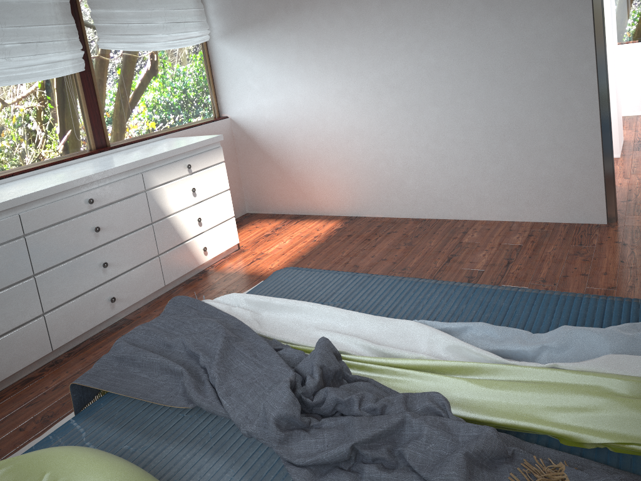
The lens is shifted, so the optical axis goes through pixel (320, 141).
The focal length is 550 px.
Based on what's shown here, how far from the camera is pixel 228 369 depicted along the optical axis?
1689mm

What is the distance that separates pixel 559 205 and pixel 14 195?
3275mm

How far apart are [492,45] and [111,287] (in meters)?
2.83

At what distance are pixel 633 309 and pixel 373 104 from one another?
8.29 ft

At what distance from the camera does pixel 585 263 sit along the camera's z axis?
9.89ft

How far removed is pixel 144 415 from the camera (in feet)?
5.76

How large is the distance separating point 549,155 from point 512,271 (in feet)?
3.14

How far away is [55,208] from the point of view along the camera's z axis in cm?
286

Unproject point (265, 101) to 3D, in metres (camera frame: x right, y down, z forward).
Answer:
(-0.48, -0.34, 4.72)

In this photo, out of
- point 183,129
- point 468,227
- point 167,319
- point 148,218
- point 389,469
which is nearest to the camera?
point 389,469

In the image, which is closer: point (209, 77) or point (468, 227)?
point (468, 227)

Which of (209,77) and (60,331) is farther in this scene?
(209,77)

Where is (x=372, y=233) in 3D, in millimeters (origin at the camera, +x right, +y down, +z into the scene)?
(386, 678, 4030)

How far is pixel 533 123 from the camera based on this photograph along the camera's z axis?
11.9 ft

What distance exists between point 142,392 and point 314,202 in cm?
304

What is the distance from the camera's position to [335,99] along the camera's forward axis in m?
4.36

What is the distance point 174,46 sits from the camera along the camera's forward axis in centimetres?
447

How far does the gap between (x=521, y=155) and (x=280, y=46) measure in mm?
2079

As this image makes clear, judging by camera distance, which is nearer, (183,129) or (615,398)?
(615,398)

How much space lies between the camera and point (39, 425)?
2.30m

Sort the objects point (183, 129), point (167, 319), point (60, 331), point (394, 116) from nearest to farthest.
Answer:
1. point (167, 319)
2. point (60, 331)
3. point (394, 116)
4. point (183, 129)

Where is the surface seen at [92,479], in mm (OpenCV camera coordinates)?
(-504, 747, 1207)

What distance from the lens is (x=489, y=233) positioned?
3683 mm
